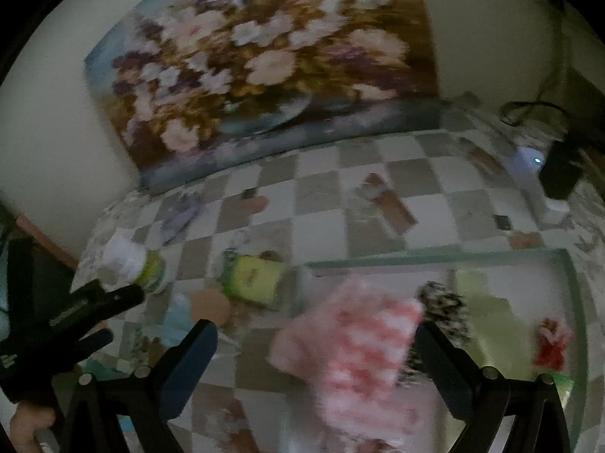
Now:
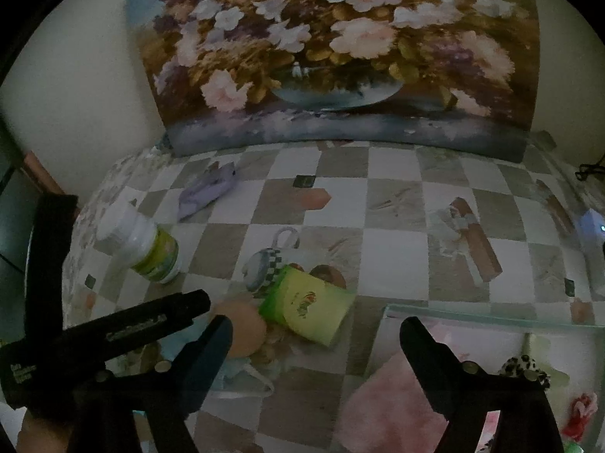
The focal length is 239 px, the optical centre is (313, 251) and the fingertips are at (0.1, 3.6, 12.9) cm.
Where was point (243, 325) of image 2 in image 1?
[213, 304]
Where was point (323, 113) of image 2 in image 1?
[257, 135]
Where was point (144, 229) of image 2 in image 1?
[136, 251]
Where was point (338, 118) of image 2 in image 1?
[270, 136]
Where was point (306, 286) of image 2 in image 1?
[250, 265]
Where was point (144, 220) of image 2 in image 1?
[136, 245]
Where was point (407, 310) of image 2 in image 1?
[321, 267]
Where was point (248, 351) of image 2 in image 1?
[219, 324]
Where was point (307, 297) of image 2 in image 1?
[251, 272]
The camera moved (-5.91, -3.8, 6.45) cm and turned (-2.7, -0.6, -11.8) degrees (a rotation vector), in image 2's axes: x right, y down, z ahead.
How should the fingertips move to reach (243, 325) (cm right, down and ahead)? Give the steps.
Match in image 1: (213, 304)
Lens distortion: small
Without the rotation = (213, 304) rotated by (2.7, 0.6, 11.8) degrees = (209, 271)
Shift in y = 271 - 325 = -54 px
Pixels from centre = 271 - 251 = 20 px
Depth = (focal length * move down - pixels from centre * move ahead) / shift = (239 * (-3.8) - 20 * 6.45) / (-54) = (-908.2 - 129) / (-54) = -1037.2 / (-54) = 19.2 cm
Right of the camera ≈ -6.0 cm
Down from the camera ≈ 6.4 cm
Offset = (right, down, depth) - fingertips = (-6.0, 6.4, 19.2) - (0.1, 3.6, 12.9) = (-6.1, 2.8, 6.3) cm
If I closed now, would that point be between the fingertips? no
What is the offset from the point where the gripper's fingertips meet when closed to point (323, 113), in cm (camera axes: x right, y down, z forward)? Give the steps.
Match in image 1: (257, 135)
Lens distortion: too large to triangulate
Depth ≈ 27.9 cm
Right of the camera ≈ 1.3 cm
Down from the camera ≈ -18.4 cm
Offset = (right, down, depth) - fingertips = (1.3, -18.4, 27.9) - (0.1, 3.6, 12.9) = (1.2, -22.0, 15.0) cm
If I closed now, would that point be between the fingertips? no
